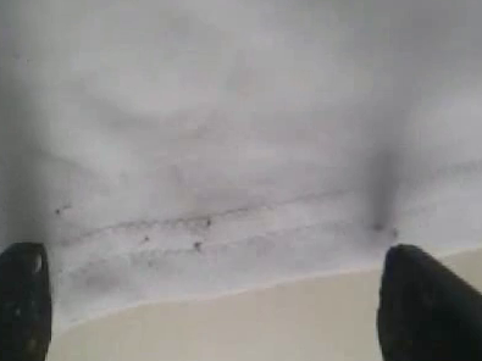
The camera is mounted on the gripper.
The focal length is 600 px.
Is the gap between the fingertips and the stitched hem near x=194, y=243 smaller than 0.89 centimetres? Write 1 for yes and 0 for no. 0
